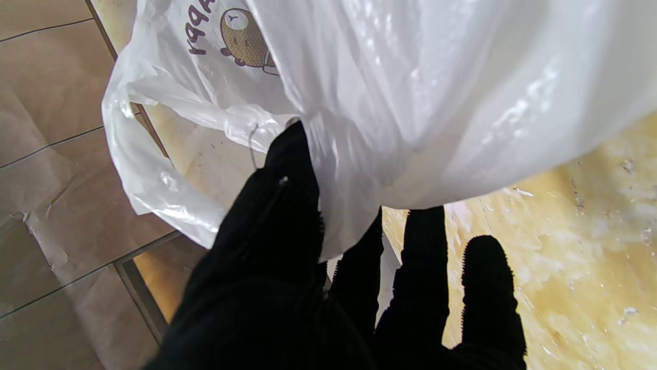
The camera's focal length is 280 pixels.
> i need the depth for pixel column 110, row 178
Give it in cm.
about 48.7 centimetres
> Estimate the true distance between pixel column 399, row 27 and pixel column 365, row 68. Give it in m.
about 0.013 metres
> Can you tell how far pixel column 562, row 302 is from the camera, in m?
about 0.219 metres
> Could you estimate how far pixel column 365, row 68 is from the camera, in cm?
about 7.9 centimetres
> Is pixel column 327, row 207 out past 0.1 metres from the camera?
no
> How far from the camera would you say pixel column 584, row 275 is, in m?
about 0.190 metres
